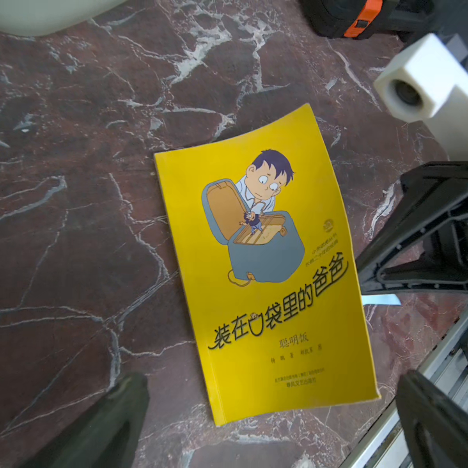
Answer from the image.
Prompt: What is the length of the yellow cover located at x=268, y=268 at its widest or tallest, whichever is longer?
A. 4.3 cm
B. 20.7 cm
C. 9.4 cm
Response: B.

Prompt: how far away is the yellow cover located at x=268, y=268 from the camera in this shot
A. 20.0 cm
B. 11.9 cm
Response: A.

